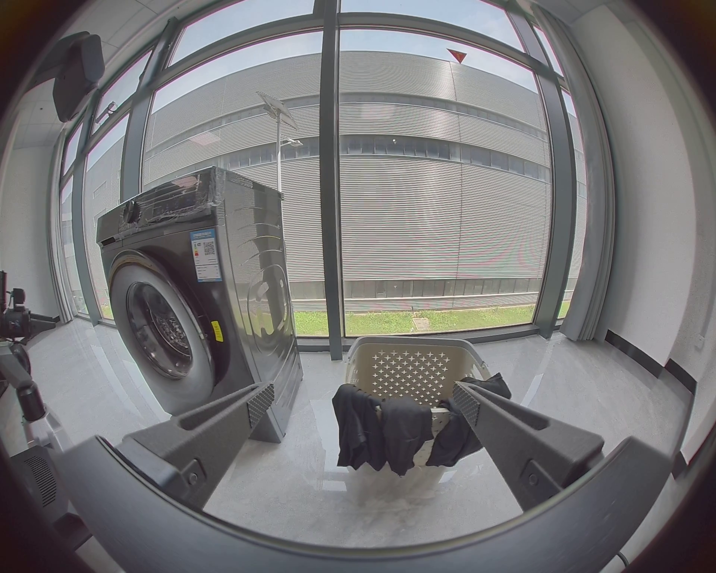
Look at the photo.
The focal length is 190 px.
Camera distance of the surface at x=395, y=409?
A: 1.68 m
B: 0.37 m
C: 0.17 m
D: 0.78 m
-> B: 0.37 m
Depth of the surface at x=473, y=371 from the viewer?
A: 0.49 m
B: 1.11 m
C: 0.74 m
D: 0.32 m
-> A: 0.49 m
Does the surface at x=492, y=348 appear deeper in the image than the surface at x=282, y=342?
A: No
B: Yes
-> B: Yes
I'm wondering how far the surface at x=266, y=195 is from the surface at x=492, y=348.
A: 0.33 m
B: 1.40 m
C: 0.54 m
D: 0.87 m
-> B: 1.40 m
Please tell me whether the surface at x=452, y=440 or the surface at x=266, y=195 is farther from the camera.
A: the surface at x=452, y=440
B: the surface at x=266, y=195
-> B: the surface at x=266, y=195
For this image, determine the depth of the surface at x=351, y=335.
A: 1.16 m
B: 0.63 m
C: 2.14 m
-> A: 1.16 m
